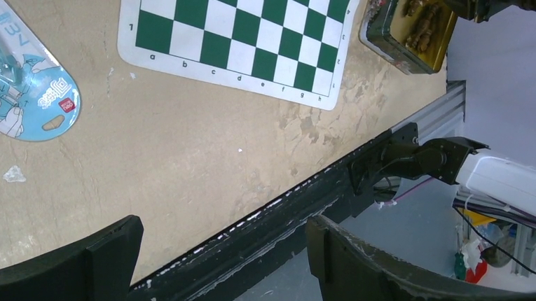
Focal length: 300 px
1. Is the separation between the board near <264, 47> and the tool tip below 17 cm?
no
